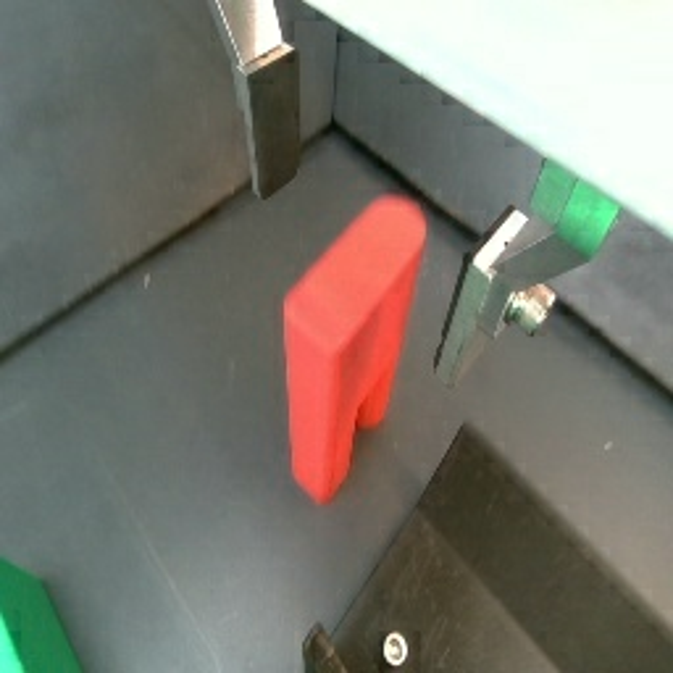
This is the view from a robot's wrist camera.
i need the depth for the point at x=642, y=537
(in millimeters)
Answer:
206 mm
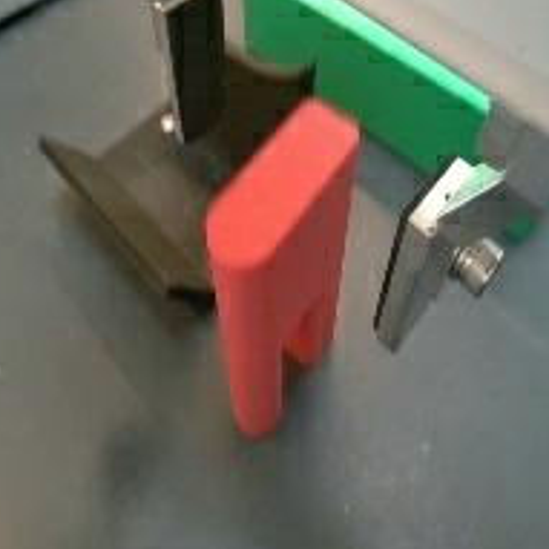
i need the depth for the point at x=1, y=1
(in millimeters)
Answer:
372 mm
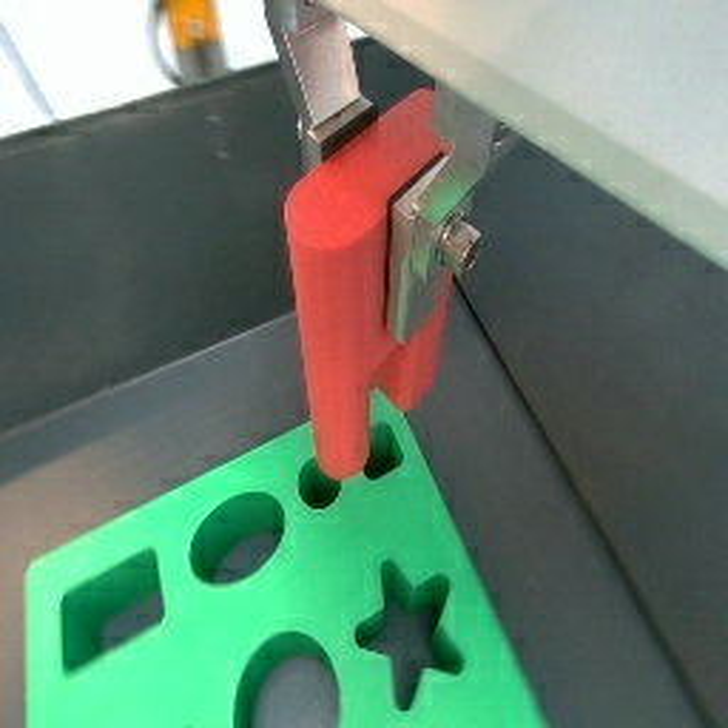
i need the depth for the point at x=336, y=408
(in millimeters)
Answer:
157 mm
